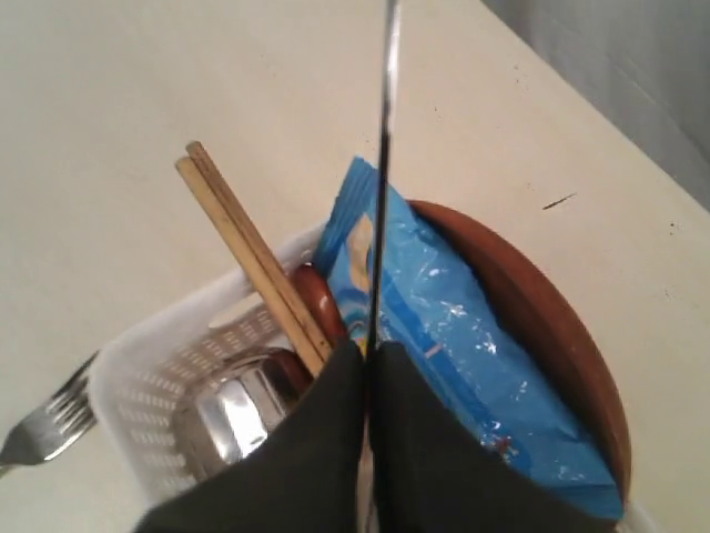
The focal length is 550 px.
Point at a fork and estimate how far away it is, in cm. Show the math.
Location: (62, 419)
Opposite edges: (40, 405), (74, 441)
Apparent span = √((74 − 40)² + (441 − 405)²) = 50 px
Actual span ≈ 2.6 cm
Distance = focal length × actual span ÷ apparent span = 550 × 2.6 ÷ 50 = 28.6 cm
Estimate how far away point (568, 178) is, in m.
0.345
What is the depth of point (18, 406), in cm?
28.3
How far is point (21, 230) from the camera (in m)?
0.315
